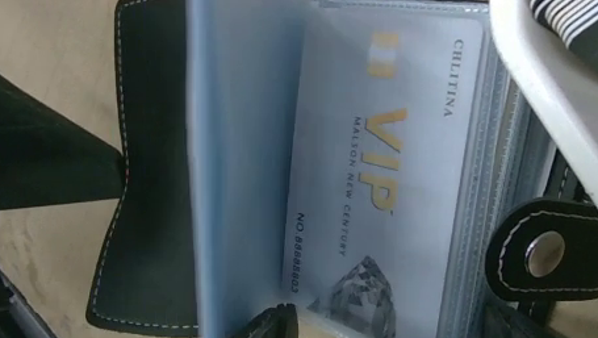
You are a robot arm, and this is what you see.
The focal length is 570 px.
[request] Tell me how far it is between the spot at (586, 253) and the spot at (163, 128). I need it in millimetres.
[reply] 132 millimetres
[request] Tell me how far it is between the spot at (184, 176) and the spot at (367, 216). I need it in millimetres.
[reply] 66 millimetres
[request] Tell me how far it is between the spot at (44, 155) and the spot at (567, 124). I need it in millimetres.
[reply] 169 millimetres
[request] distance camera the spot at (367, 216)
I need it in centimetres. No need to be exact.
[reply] 15 centimetres
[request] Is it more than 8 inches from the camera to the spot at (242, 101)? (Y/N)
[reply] N
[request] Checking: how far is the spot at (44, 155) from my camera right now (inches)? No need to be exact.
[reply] 8 inches
